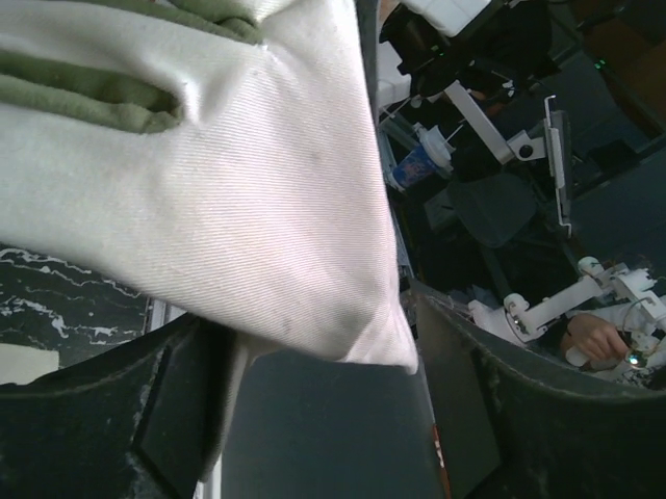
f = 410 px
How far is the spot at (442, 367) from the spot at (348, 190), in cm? 5.9 cm.
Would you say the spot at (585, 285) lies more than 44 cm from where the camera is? Yes.
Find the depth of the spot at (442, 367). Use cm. 12.0 cm.
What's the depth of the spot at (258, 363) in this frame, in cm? 50.7 cm.
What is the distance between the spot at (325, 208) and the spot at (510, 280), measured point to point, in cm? 360.5 cm.
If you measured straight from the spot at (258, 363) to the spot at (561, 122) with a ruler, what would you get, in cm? 50.4 cm.
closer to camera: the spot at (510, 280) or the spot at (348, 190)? The spot at (348, 190).
